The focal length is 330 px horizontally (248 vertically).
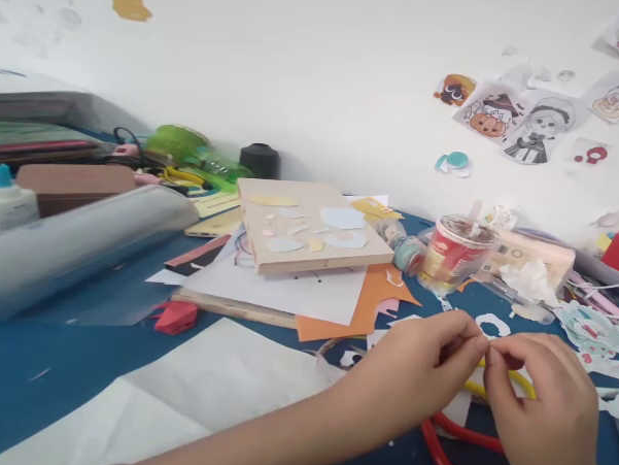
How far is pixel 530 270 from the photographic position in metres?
0.412

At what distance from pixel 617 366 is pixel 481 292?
0.195 m

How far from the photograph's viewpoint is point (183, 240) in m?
0.524

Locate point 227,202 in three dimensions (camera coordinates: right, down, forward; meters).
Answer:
(-0.122, -0.069, 0.625)

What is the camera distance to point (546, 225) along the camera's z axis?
1.814ft

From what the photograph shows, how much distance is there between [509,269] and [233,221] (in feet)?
1.325

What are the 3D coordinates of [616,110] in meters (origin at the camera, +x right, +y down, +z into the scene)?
(0.469, -0.254, 0.365)

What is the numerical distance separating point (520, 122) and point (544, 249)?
11.26 inches

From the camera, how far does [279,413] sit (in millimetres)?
223

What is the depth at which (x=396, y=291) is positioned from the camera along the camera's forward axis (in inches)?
16.69

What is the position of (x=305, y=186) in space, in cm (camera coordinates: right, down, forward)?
(-0.5, -9.1, 53.1)

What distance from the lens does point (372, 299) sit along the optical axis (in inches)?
15.75

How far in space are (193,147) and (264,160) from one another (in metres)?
0.140

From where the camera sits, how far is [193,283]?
0.383 meters

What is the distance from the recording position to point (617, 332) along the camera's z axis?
1.242 ft

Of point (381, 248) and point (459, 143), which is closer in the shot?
point (381, 248)

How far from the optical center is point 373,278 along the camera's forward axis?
0.425 meters

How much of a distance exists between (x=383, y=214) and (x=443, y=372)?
40.1 cm

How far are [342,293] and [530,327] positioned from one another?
0.261 m
